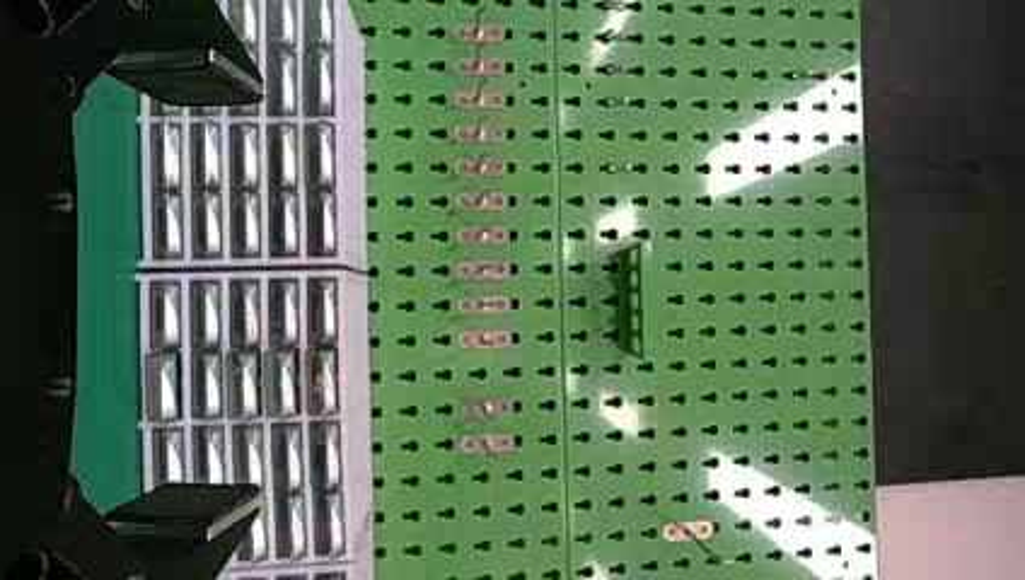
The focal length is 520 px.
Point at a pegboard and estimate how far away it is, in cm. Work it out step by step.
Position in the image: (673, 107)
Endpoints: (373, 296), (866, 283)
Apparent size = √((866 - 373)² + (296 - 283)²) = 493 px
Real size ≈ 75.9 cm
Distance = focal length · real size / apparent size = 520 · 75.9 / 493 = 80.1 cm
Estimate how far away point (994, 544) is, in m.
0.927
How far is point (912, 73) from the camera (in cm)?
90.1
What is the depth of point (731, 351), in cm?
79.3
